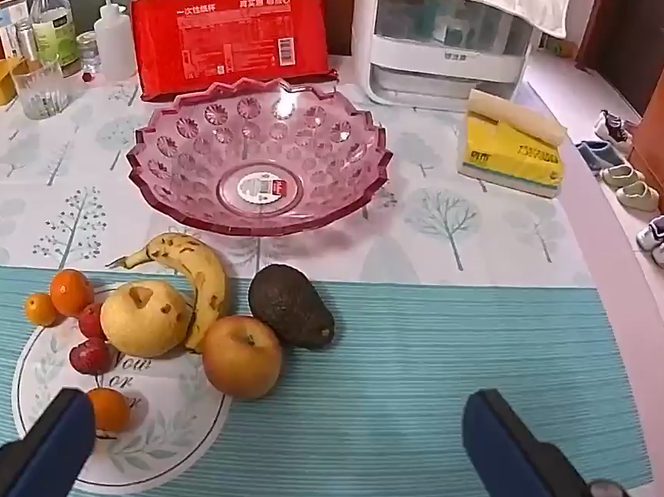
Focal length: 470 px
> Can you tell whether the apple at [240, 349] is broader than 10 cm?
No.
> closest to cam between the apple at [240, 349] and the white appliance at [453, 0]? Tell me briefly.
The nearer one is the apple.
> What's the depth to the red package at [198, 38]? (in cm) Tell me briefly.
Roughly 60.6 cm from the viewpoint.
